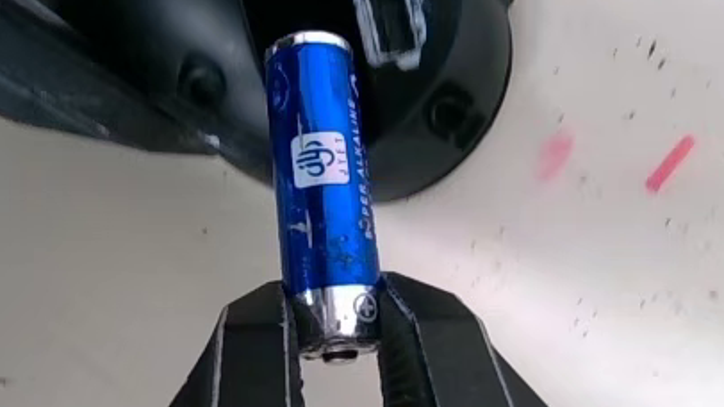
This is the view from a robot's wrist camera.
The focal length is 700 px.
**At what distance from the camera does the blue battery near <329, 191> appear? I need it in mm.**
It's roughly 98 mm from the lens.

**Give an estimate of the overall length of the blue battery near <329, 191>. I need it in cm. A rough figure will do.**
5 cm, roughly.

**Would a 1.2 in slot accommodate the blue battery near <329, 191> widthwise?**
Yes

